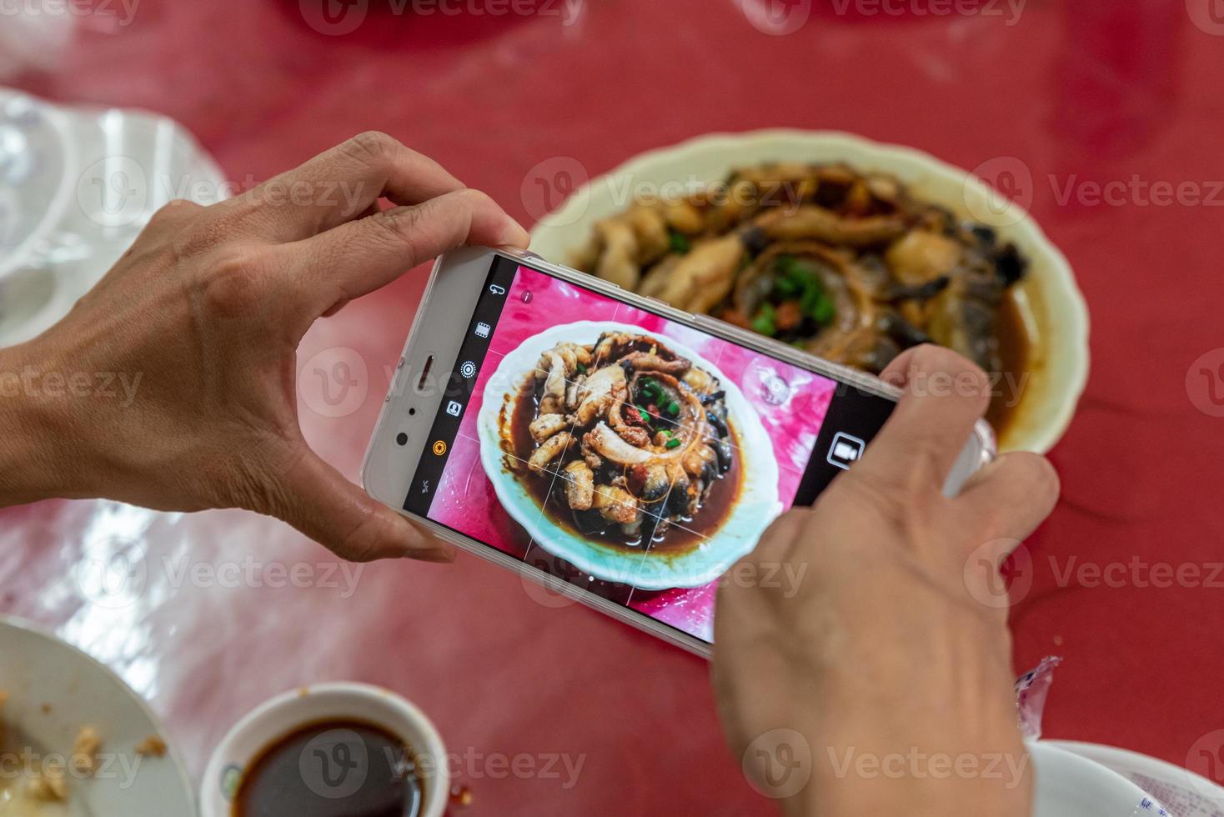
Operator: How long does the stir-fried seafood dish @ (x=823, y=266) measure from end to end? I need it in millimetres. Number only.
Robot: 168
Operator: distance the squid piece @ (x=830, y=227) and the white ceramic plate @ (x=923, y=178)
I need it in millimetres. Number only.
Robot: 40
